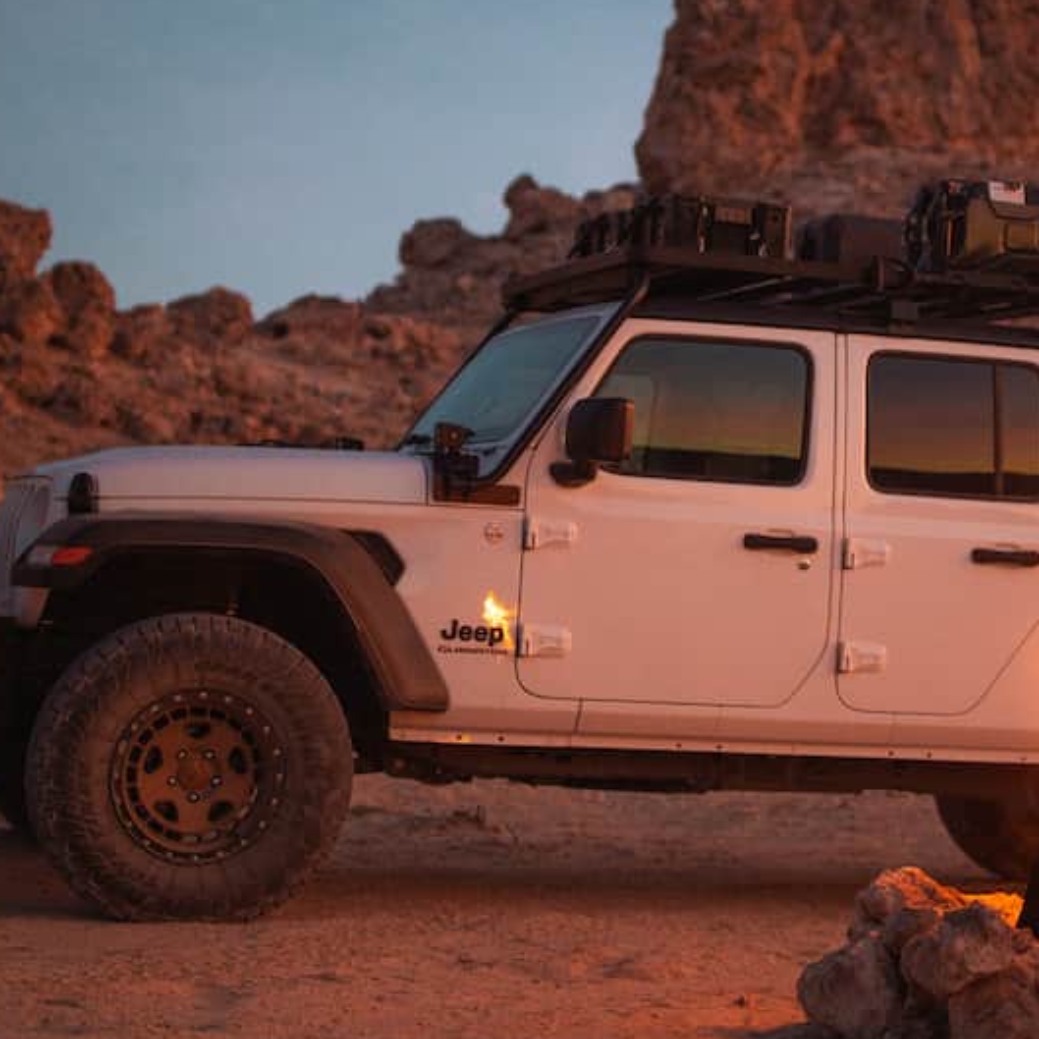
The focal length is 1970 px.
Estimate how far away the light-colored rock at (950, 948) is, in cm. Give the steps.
Edges: (905, 986), (1008, 920)
Physical size ≈ 27.9 cm
Apparent size = sqrt((1008 - 905)^2 + (986 - 920)^2) = 122 px
Depth = focal length * physical size / apparent size = 1970 * 27.9 / 122 = 450.5 cm
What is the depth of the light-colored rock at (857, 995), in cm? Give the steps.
Edges: (796, 988), (903, 988)
Physical size ≈ 26.1 cm
Apparent size = 903 - 796 = 107 px
Depth = focal length * physical size / apparent size = 1970 * 26.1 / 107 = 480.5 cm
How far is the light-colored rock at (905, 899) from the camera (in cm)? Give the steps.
Edges: (854, 902), (961, 902)
Physical size ≈ 27.2 cm
Apparent size = 961 - 854 = 107 px
Depth = focal length * physical size / apparent size = 1970 * 27.2 / 107 = 500.8 cm
